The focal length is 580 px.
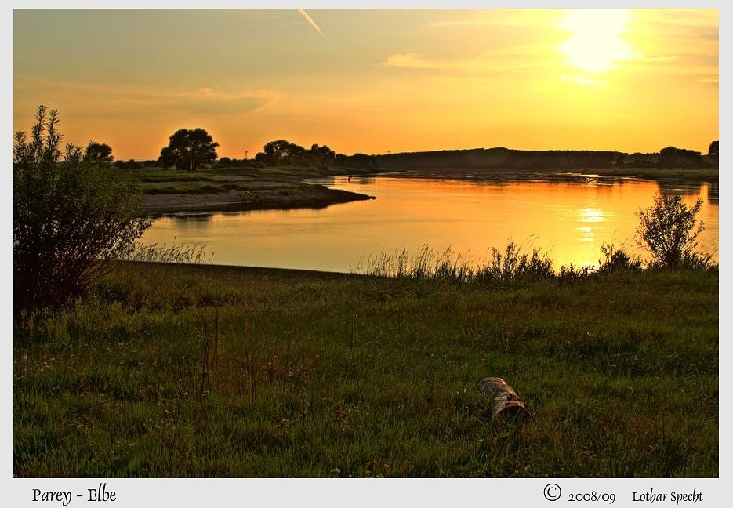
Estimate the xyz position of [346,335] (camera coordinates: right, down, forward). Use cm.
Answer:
(-38, 158, 1122)

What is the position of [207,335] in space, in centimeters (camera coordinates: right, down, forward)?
(-282, 144, 1020)

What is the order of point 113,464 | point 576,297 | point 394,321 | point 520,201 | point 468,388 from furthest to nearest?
point 520,201
point 576,297
point 394,321
point 468,388
point 113,464

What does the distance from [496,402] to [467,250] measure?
29460 millimetres

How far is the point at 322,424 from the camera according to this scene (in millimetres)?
6480

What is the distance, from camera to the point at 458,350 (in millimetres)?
10195

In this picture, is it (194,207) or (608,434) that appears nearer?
(608,434)

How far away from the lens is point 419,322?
40.7 feet

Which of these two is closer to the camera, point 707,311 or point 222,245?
point 707,311

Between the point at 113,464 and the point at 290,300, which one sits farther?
the point at 290,300

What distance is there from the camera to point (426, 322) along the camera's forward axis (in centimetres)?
1240

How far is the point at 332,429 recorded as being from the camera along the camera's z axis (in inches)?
252

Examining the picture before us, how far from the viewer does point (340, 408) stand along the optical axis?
23.1ft

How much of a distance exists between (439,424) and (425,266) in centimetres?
1754

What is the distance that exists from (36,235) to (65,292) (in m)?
1.39

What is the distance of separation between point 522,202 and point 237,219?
40.5 metres

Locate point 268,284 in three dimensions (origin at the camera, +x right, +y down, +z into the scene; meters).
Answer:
(-3.55, 1.09, 20.86)

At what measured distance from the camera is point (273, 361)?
29.5 feet

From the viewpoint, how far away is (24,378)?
7812 mm

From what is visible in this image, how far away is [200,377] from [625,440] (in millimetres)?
5495

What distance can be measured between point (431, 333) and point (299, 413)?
4919mm

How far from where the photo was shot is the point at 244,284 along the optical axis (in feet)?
65.7

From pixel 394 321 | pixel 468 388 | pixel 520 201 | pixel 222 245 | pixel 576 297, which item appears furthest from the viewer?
pixel 520 201
